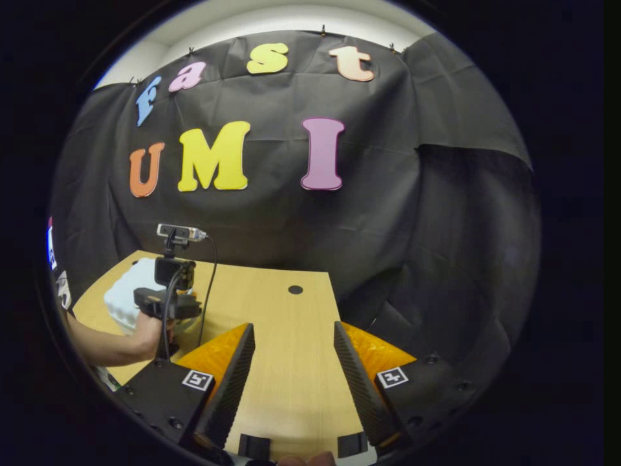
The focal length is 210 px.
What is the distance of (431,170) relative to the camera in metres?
0.820

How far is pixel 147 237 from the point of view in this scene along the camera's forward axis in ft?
2.860

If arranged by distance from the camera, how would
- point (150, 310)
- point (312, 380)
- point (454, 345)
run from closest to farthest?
point (150, 310) → point (312, 380) → point (454, 345)

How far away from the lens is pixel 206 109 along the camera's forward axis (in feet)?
2.387

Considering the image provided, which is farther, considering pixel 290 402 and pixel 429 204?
pixel 429 204

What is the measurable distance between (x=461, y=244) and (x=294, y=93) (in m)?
0.969

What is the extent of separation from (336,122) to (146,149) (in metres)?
0.921

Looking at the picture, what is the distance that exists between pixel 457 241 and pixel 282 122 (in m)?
0.881

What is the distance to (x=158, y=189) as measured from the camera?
812mm

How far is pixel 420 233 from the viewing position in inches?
35.80

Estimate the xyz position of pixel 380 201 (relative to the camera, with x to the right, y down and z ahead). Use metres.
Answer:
(0.309, -0.160, 0.893)

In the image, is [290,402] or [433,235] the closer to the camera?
[290,402]

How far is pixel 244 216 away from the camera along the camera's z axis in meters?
0.859

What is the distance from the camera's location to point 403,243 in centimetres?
97.0

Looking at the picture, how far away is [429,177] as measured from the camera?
84.1 centimetres

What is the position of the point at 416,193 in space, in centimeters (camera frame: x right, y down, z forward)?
(50.4, -22.1, 90.3)

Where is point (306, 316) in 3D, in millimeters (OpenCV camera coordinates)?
(-9, 300, 634)

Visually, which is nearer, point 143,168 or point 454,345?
point 454,345

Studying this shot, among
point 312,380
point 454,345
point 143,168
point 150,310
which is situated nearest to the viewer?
point 150,310

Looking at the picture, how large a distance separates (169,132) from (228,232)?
2.131 feet

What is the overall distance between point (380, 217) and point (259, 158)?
1.892 ft

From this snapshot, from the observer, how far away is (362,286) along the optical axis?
102.0 cm

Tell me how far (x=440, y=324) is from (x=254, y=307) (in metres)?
0.782
